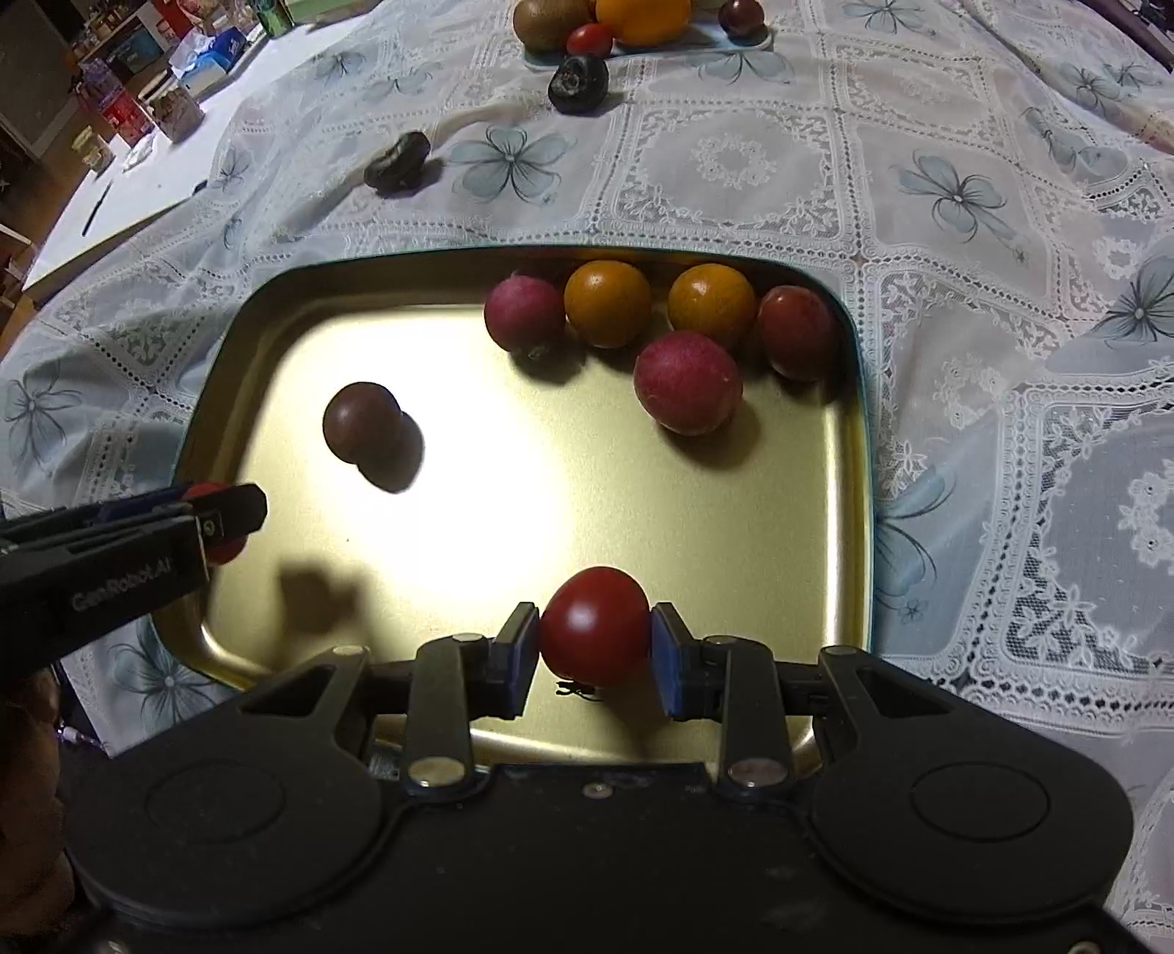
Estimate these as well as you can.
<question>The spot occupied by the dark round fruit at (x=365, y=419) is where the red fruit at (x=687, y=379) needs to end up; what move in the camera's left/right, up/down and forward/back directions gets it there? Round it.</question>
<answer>13 cm left, 1 cm down, 2 cm forward</answer>
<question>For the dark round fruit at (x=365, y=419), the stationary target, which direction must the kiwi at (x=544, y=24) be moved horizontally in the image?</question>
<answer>left</answer>
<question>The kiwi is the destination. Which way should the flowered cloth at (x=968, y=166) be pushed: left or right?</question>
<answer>left</answer>
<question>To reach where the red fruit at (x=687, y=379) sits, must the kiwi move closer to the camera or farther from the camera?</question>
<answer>closer</answer>
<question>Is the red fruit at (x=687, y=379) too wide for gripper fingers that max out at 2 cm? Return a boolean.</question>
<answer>true</answer>
